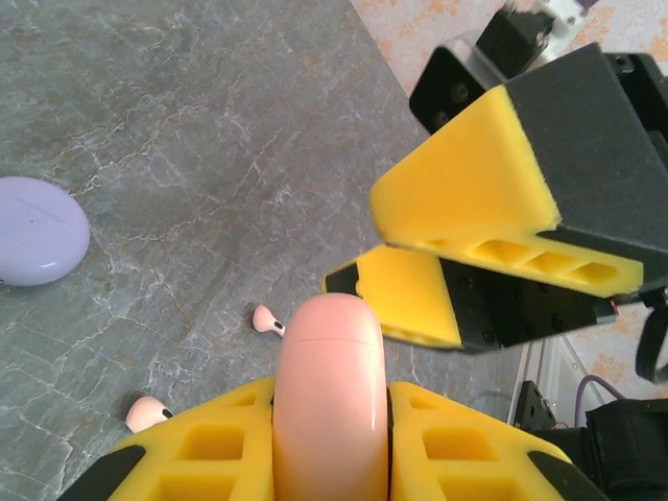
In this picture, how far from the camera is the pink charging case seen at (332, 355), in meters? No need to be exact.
Somewhere near 0.07 meters.
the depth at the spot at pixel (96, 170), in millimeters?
About 226 millimeters from the camera.
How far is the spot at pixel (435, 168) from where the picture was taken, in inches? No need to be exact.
Roughly 4 inches.
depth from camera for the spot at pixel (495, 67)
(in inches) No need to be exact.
The camera is 7 inches from the spot at pixel (495, 67).
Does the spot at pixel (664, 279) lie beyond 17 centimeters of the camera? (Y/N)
N.
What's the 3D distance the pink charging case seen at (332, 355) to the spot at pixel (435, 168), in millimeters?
Best guess: 51 millimeters.
